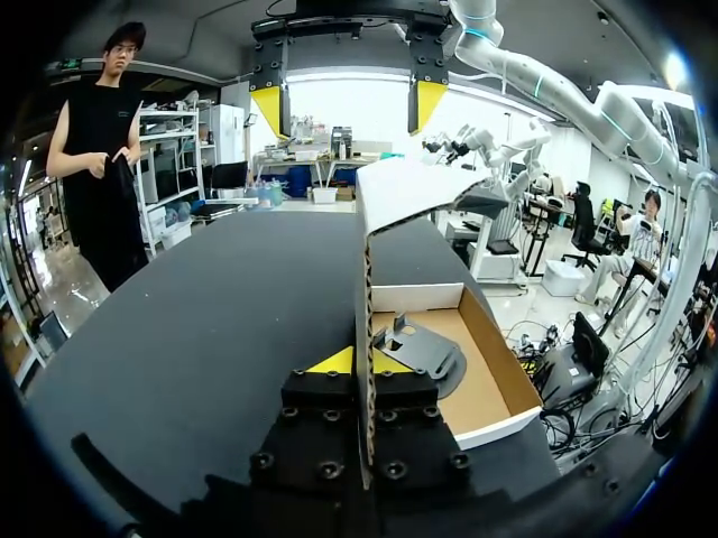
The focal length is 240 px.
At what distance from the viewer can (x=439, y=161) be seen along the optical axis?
58.94 inches

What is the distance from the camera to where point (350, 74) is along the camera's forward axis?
11.474 feet

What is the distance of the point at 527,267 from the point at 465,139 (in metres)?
1.465

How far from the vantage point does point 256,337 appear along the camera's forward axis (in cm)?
24.5

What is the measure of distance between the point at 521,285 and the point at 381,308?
2059 millimetres

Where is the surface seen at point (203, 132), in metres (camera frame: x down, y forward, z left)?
(-2.056, 2.694, 2.468)

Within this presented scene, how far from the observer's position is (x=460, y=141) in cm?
129.1

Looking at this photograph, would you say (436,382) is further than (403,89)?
No

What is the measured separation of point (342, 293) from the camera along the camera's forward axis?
33.5 centimetres

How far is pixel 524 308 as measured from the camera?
1.498m

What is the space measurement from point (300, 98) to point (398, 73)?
2034mm

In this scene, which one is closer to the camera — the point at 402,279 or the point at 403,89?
the point at 402,279

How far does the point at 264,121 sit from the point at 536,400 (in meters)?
5.356

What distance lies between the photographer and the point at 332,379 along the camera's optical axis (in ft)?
0.259

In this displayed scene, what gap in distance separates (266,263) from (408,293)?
261mm

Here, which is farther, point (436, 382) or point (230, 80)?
point (230, 80)

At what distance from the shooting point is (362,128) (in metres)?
4.127

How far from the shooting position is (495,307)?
1521mm

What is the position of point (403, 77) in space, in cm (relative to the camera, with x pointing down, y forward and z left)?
(-357.9, 348.1, -81.8)

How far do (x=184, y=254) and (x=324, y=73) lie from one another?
15.610 ft

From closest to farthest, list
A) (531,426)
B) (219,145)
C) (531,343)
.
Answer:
(531,426), (531,343), (219,145)

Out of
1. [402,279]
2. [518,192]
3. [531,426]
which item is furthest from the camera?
[518,192]

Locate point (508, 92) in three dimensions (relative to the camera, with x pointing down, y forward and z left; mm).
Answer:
(-3492, 3158, -3014)
